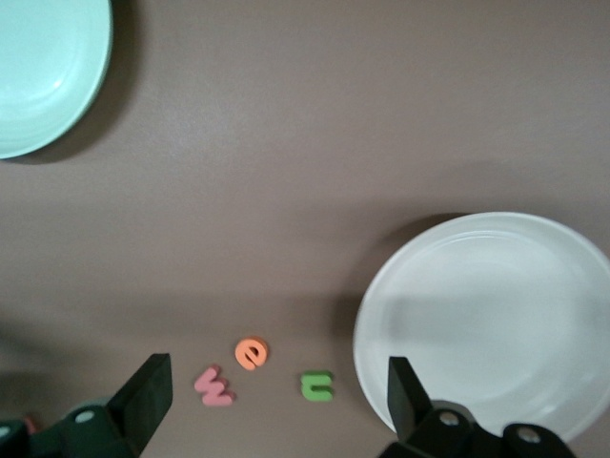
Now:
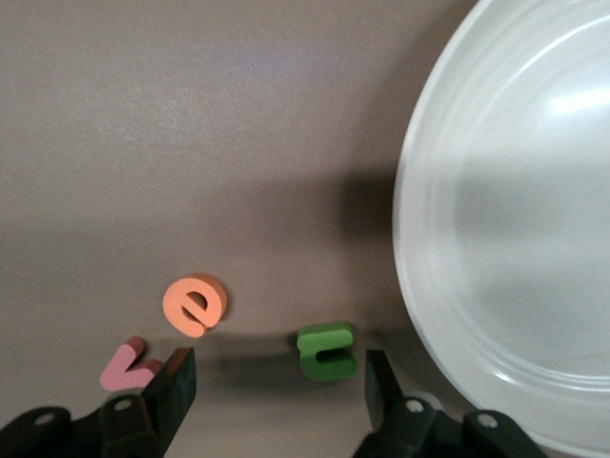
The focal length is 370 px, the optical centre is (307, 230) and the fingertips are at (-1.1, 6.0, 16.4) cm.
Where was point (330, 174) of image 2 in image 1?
[331, 294]
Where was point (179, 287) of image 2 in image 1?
[245, 343]
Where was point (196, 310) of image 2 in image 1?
[252, 356]
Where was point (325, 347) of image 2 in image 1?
[315, 383]
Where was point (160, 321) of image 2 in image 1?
[231, 358]
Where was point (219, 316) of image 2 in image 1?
[263, 360]
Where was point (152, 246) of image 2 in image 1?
[233, 319]
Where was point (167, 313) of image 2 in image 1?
[236, 355]
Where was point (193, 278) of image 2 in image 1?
[253, 339]
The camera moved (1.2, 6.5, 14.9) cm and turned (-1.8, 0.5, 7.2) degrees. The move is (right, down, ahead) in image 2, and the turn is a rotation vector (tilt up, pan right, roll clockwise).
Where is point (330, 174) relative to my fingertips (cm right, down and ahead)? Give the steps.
In image 1: (331, 294)
Lens distortion: small
Without the rotation = (331, 294) rotated by (1.8, -0.5, -7.2) degrees = (335, 279)
Disparity in y = 279 - 174 = 105 px
Pixels from centre = 279 - 230 = 49 px
Depth = (focal length * move down - pixels from centre * move ahead) / disparity = (370 * 6.5 - 49 * 14.9) / 105 = (2405 - 730.1) / 105 = 1674.9 / 105 = 16.0 cm
Right of the camera = (x - centre x) * depth / focal length = (330 - 307) * 16.0 / 370 = 1.0 cm
Down from the camera = (y - centre y) * depth / focal length = (174 - 230) * 16.0 / 370 = -2.4 cm
From the fingertips = (right, down, depth) - fingertips = (1.0, -2.4, 16.0) - (-1.1, 6.0, 16.4) = (2.1, -8.4, -0.4) cm
Would the fingertips close on that exact spot? no
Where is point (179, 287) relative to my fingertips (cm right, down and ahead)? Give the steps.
In image 1: (245, 343)
Lens distortion: small
Without the rotation = (245, 343) rotated by (1.8, -0.5, -7.2) degrees = (256, 338)
Disparity in x = 256 - 179 = 77 px
Pixels from centre = 256 - 307 = -51 px
Depth = (focal length * move right - pixels from centre * move ahead) / disparity = (370 * 1.2 - (-51) * 14.9) / 77 = (444 - (-759.9)) / 77 = 1203.9 / 77 = 15.6 cm
Right of the camera = (x - centre x) * depth / focal length = (179 - 307) * 15.6 / 370 = -5.4 cm
Down from the camera = (y - centre y) * depth / focal length = (287 - 230) * 15.6 / 370 = 2.4 cm
From the fingertips = (right, down, depth) - fingertips = (-5.4, 2.4, 15.6) - (-1.1, 6.0, 16.4) = (-4.3, -3.6, -0.8) cm
Would the fingertips close on that exact spot? no
